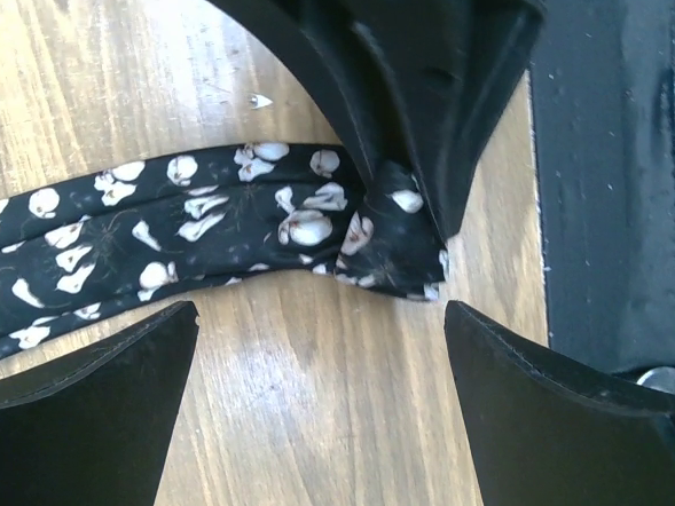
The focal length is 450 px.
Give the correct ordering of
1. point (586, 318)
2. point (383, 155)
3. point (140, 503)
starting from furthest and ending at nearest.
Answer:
point (586, 318) → point (383, 155) → point (140, 503)

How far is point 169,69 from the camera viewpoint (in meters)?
0.180

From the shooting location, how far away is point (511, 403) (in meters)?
0.090

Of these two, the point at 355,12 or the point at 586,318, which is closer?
the point at 355,12

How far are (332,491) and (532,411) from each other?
0.510 feet

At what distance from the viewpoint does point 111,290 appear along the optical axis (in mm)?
178

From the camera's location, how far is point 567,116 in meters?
0.191

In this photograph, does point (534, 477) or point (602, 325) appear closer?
point (534, 477)

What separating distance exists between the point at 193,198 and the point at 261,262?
38 mm

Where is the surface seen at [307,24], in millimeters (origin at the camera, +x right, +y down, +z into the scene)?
(-7, -50, 97)

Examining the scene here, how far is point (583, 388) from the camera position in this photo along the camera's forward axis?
76mm

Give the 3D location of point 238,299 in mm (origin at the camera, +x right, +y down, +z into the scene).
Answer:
(-43, 20, 194)

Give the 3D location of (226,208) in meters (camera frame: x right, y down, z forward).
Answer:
(-0.044, -0.018, 0.179)

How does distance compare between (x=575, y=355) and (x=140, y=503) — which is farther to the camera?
(x=575, y=355)

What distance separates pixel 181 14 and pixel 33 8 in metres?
0.057

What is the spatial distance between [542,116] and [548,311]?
8.6 centimetres

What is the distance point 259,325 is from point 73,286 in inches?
3.02

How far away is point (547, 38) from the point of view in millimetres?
186

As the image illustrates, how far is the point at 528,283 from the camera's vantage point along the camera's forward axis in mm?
199

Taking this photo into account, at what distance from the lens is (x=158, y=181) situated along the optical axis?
183 millimetres

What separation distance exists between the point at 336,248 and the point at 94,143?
10.8 centimetres

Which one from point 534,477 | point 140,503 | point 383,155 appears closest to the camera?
point 534,477

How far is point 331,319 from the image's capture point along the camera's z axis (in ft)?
0.646
